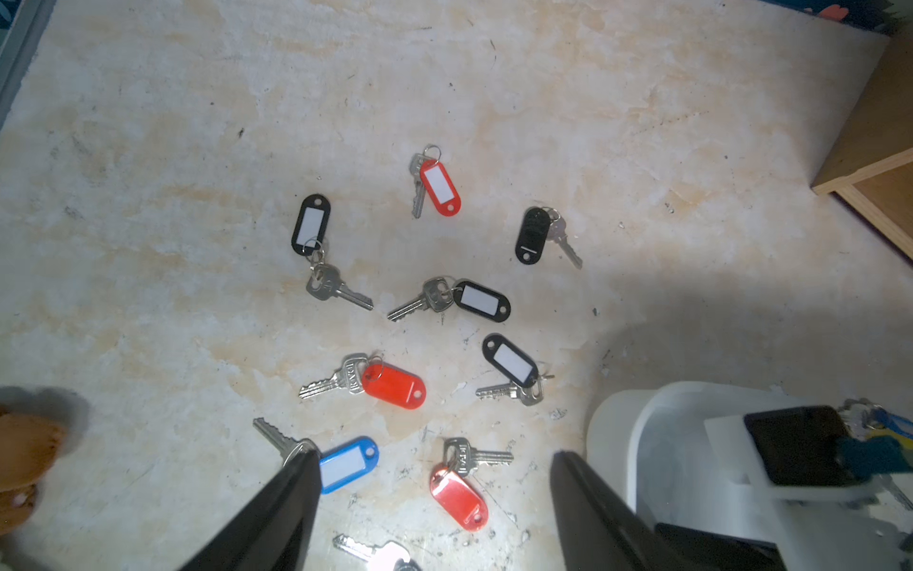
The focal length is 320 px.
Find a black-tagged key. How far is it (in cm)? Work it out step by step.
Pixel: (480, 300)
Edge pixels: (453, 289), (510, 312)
Span in the image = sqrt((510 - 453)**2 + (312 - 289)**2) = 61 px
Actual span ~ 5.0 cm
Distance from the camera = focal length * actual span / span in the image = 320 * 5.0 / 61 = 26.2 cm
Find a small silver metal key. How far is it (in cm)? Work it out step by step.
Pixel: (435, 298)
Edge pixels: (388, 319), (450, 288)
Span in the image = sqrt((450 - 388)**2 + (319 - 288)**2) = 69 px
Actual span ~ 5.3 cm
Distance from the camera = focal length * actual span / span in the image = 320 * 5.3 / 69 = 24.6 cm
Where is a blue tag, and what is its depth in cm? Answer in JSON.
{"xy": [350, 460], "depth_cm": 22.2}
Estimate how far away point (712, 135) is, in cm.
32.1
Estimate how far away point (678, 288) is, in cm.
28.3
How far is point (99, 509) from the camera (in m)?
0.201
